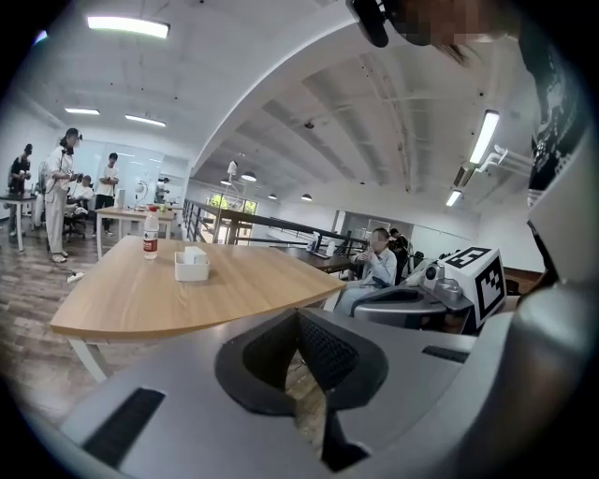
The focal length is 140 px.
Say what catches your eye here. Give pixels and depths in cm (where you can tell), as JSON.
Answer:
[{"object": "bottle", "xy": [150, 234]}, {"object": "white holder", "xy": [191, 270], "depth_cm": 41.5}]

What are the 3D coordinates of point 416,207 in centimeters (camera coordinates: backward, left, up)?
(-409.0, -425.8, 113.5)

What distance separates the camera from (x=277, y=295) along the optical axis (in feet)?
1.694

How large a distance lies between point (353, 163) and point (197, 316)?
500.9 cm

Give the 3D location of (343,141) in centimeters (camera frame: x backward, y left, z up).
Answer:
(-312.1, -119.6, 251.5)

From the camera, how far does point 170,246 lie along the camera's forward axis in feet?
2.092

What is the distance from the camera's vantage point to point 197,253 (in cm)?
44.5

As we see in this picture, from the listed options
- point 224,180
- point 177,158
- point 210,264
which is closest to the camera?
point 210,264

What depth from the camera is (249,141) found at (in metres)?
3.804

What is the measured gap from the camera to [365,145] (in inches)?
118.09

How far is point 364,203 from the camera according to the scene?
509.4 cm

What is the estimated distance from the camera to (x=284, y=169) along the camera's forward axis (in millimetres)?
5570

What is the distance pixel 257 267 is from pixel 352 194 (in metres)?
5.512

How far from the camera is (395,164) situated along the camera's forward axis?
3.270 meters

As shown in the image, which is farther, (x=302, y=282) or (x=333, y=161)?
(x=333, y=161)

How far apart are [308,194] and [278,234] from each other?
2.210 m

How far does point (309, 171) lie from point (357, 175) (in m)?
1.915

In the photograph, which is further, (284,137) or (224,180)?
(224,180)
